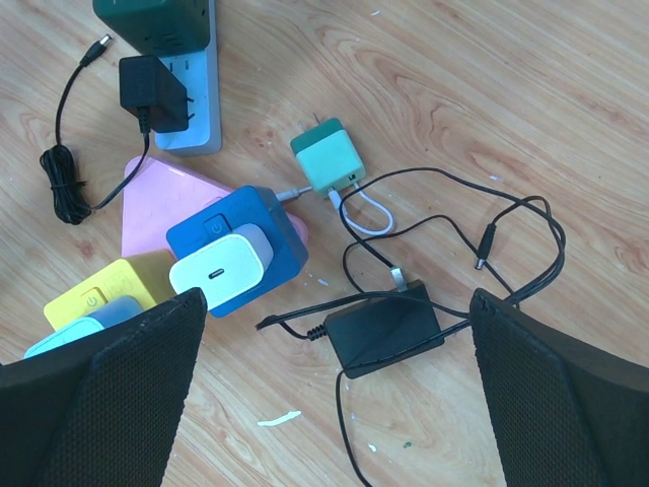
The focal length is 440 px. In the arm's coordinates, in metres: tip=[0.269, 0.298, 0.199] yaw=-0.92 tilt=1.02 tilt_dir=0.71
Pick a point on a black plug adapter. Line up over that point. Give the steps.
Black plug adapter: at (153, 93)
Spot straight below the gripper: (367, 302)
Error right in the picture ~ -0.134 m
Error up in the picture ~ 0.132 m
Picture right, in the arm's axes = (cos(yaw), sin(yaw)) = (cos(-0.92), sin(-0.92)) = (0.606, -0.796)
Picture up, in the arm's axes = (-sin(yaw), cos(yaw)) = (0.796, 0.606)
Move = error right * picture right + error up * picture up = -0.134 * (0.606, -0.796) + 0.132 * (0.796, 0.606) = (0.024, 0.187) m
Target = tip + move = (0.269, 0.298) + (0.024, 0.187) = (0.293, 0.485) m
Distance to move = sqrt(0.024**2 + 0.187**2) = 0.189 m
Lined up before the move (within 0.02 m)? 0.189 >= 0.02, so no
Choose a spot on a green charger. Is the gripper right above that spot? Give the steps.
Green charger: at (323, 147)
Spot straight below the gripper: (367, 302)
Error right in the picture ~ -0.031 m
Error up in the picture ~ 0.111 m
Picture right, in the arm's axes = (cos(yaw), sin(yaw)) = (cos(-0.92), sin(-0.92)) = (0.606, -0.796)
Picture up, in the arm's axes = (-sin(yaw), cos(yaw)) = (0.796, 0.606)
Move = error right * picture right + error up * picture up = -0.031 * (0.606, -0.796) + 0.111 * (0.796, 0.606) = (0.070, 0.092) m
Target = tip + move = (0.269, 0.298) + (0.070, 0.092) = (0.339, 0.390) m
Distance to move = sqrt(0.070**2 + 0.092**2) = 0.116 m
Lined up (within 0.02 m)? 0.116 >= 0.02, so no
